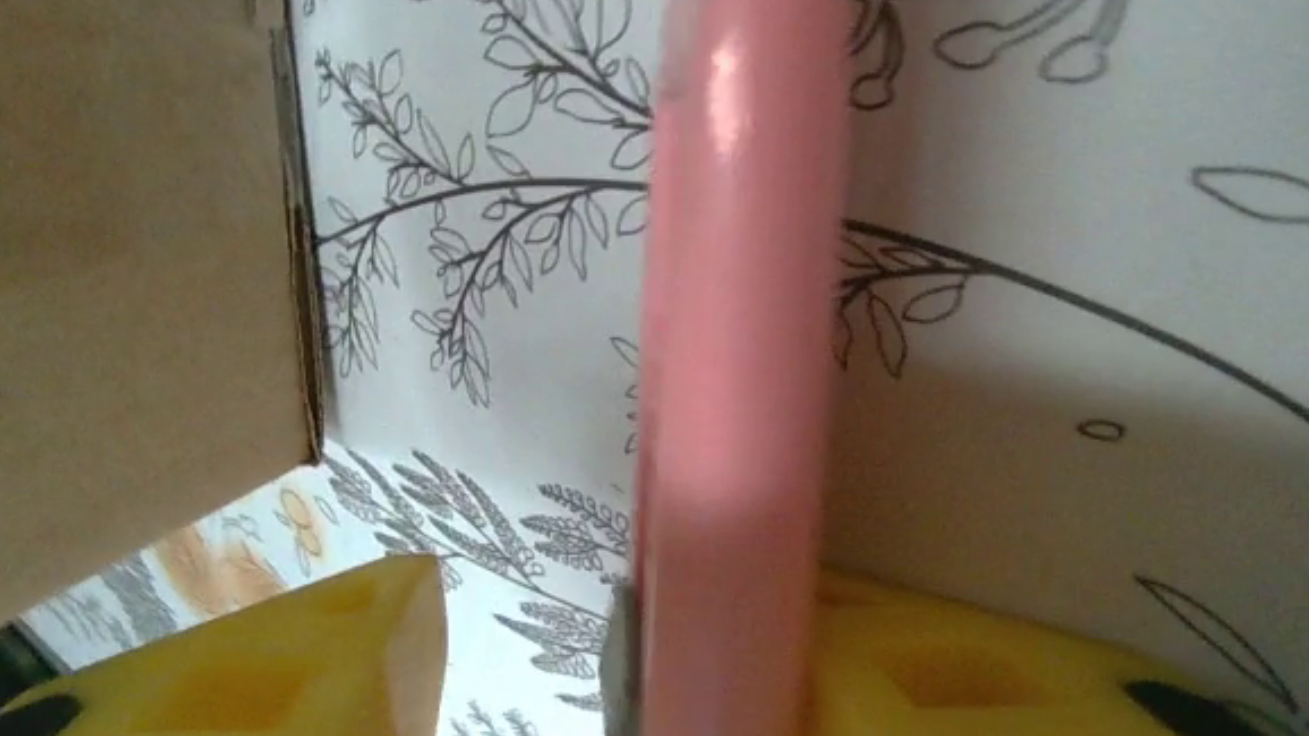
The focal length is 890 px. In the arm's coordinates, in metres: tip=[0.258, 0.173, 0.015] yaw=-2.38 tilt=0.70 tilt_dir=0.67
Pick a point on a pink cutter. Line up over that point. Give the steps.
Pink cutter: pixel (707, 655)
Spot straight below the gripper: (644, 556)
Error right in the picture ≈ 0.023 m
Error up in the picture ≈ 0.018 m (measured parallel to the ground, though from here the point appears below the landing spot)
Picture right, in the arm's axes = (cos(yaw), sin(yaw)) = (cos(-2.38), sin(-2.38)) = (-0.724, -0.690)
Picture up, in the arm's axes = (-sin(yaw), cos(yaw)) = (0.690, -0.724)
Move = error right × picture right + error up × picture up = 0.023 × (-0.724, -0.690) + 0.018 × (0.690, -0.724) = (-0.004, -0.029) m
New position = tip + move = (0.258, 0.173) + (-0.004, -0.029) = (0.254, 0.144) m
Length of the move = √((-0.004)² + (-0.029)²) = 0.029 m
Already lined up (within 0.02 m)? 0.029 ≥ 0.02, so no
